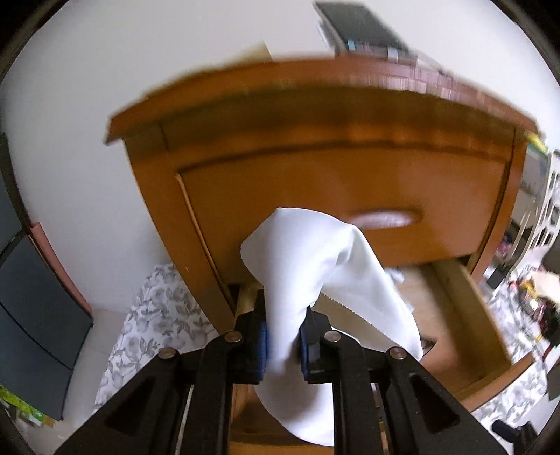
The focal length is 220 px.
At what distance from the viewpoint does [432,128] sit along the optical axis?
5.60 inches

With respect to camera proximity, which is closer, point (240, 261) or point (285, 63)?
point (285, 63)

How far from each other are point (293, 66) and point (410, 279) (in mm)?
384

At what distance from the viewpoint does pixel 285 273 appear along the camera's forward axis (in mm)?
104

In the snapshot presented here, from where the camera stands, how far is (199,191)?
7.46 inches

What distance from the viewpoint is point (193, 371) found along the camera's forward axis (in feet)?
0.214

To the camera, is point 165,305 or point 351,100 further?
point 165,305

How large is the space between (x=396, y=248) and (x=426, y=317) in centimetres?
16.3

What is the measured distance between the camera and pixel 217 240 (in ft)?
0.736

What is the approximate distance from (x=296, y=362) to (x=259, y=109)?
0.560 feet

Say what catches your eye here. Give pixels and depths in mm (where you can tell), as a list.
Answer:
- wooden dresser (168, 132): 150 mm
- drawer (471, 318)
- white underwear (307, 265): 107 mm
- flowered sheet (153, 314): 561 mm

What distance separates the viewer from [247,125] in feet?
0.498

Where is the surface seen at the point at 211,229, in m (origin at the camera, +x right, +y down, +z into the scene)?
(-0.070, -0.011, 0.217)

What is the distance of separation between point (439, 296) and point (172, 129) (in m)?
0.453

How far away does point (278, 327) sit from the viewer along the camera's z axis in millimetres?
96

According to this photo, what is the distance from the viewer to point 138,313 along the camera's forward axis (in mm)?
567

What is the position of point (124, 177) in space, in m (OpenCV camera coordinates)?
(-0.540, -0.220, 0.585)

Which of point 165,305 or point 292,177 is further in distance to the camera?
point 165,305
